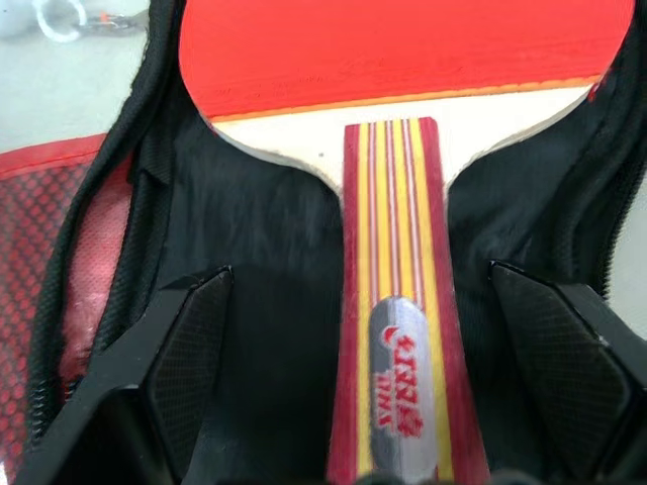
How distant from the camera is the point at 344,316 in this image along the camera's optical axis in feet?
0.29

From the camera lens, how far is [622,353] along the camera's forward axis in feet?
0.20

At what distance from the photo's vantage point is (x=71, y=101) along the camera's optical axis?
15.3cm

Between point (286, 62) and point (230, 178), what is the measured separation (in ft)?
0.13

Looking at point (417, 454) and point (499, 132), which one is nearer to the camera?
point (417, 454)

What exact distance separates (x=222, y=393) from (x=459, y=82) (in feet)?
0.34

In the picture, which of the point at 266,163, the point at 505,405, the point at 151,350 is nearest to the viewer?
the point at 151,350

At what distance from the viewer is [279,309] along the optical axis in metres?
0.10

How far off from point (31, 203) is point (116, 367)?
0.09m

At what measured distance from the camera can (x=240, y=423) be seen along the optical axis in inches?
3.63

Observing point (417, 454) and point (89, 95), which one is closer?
point (417, 454)

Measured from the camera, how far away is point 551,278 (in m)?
0.08

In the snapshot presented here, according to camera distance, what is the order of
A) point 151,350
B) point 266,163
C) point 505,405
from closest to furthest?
point 151,350 → point 505,405 → point 266,163

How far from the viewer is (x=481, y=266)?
104mm

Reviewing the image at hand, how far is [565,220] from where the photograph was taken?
0.342ft

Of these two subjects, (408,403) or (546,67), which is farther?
(546,67)

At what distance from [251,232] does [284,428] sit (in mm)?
52

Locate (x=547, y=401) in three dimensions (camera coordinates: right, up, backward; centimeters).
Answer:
(4.5, -3.1, -7.7)

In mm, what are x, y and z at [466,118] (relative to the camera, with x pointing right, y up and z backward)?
(40, 34, -108)

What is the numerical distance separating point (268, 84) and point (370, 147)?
0.04 metres

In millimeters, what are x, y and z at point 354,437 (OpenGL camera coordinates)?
(7, -35, -72)

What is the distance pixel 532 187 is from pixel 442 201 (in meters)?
0.04

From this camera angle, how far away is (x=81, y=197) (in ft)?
0.37
